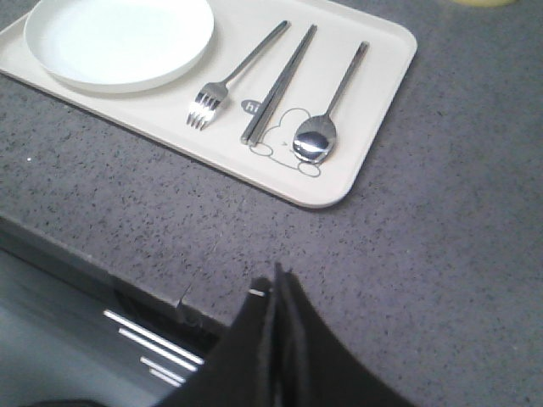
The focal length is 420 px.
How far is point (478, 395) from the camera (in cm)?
26.7
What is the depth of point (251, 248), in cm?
31.6
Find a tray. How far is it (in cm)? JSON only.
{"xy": [155, 112], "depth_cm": 38.7}
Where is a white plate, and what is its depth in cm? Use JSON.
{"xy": [103, 46], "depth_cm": 42.9}
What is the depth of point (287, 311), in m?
0.09
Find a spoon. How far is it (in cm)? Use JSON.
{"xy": [316, 136], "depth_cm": 37.9}
